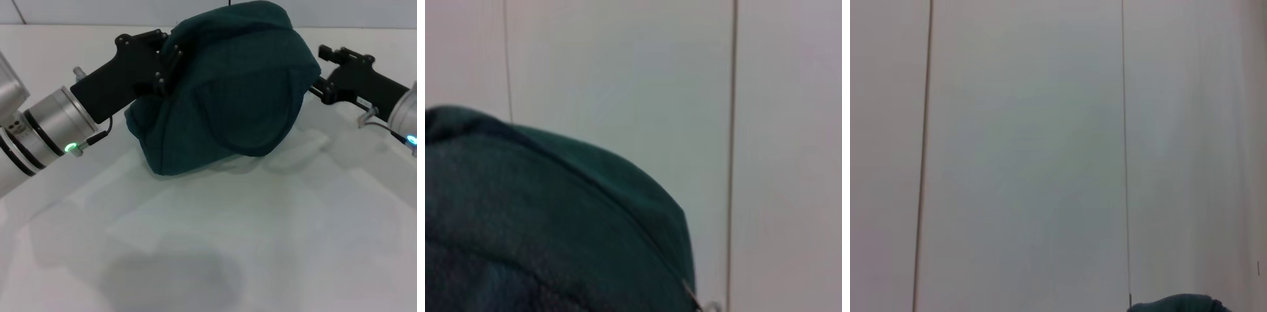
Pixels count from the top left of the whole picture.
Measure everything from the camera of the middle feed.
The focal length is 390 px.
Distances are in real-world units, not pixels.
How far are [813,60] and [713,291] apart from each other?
0.221m

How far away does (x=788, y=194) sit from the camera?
31.5cm

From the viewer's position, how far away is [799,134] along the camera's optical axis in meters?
0.304

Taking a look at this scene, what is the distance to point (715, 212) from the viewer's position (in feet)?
1.184

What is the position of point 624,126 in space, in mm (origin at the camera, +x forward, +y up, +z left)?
(421, 33, 15)

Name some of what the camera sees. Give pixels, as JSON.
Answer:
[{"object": "bag", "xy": [543, 227]}]

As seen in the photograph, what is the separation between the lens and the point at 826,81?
0.288m

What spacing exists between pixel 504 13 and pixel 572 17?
12.7cm

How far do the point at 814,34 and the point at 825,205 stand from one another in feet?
0.414

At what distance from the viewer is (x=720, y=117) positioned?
0.347 m

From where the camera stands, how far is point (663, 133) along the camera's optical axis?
15.37 inches

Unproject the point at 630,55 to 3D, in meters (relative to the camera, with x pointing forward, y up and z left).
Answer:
(0.403, 0.103, 0.007)

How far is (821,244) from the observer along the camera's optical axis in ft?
0.997

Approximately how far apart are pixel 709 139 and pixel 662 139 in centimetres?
5.4

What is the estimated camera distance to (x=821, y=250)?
1.000 ft
